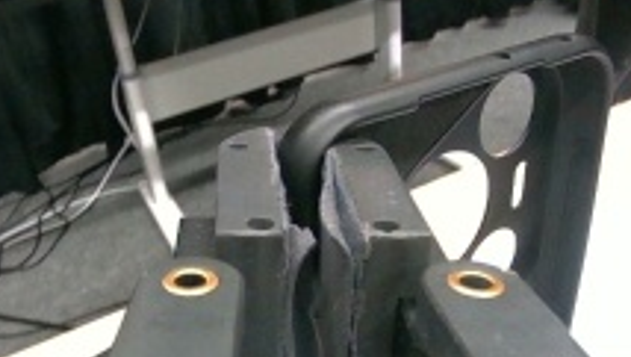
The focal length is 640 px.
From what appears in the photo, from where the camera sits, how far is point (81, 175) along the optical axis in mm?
1962

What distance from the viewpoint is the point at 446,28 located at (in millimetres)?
2502

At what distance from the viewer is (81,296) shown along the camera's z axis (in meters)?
1.44

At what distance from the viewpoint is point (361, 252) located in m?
0.09

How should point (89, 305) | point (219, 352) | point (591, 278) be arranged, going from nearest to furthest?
point (219, 352) → point (591, 278) → point (89, 305)

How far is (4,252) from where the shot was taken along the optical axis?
161.9cm

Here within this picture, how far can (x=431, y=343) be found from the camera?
0.08 m

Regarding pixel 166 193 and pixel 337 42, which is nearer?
pixel 166 193

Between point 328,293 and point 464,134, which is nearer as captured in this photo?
point 328,293

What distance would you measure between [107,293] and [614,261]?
127.7cm

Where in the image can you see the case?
(514,163)

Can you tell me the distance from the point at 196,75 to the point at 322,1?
2.220ft

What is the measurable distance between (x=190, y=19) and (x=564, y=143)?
6.216 ft

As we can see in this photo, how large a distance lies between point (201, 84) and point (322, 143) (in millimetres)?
1638

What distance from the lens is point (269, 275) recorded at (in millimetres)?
88

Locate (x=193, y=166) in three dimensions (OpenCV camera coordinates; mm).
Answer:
(-376, -35, 1937)

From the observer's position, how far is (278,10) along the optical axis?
2.09 m

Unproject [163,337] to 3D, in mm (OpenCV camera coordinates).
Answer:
(-16, 17, 66)
